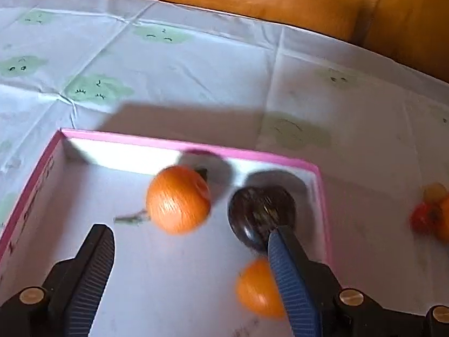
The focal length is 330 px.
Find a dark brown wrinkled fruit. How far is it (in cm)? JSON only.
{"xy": [257, 211], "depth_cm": 19.2}
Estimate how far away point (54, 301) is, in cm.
7.2
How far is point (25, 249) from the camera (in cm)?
18.4
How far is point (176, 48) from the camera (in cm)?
35.5
